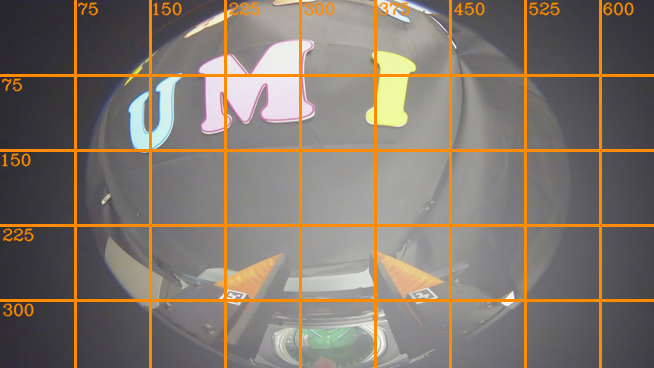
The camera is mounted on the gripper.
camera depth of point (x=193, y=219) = 0.542 m
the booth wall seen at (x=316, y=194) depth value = 0.587 m
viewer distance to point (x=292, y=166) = 0.513 m
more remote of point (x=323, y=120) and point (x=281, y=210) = point (x=281, y=210)
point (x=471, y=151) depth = 0.468 m
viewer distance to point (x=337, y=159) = 0.527 m
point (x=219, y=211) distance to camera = 0.548 m
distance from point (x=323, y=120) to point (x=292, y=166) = 0.189 m
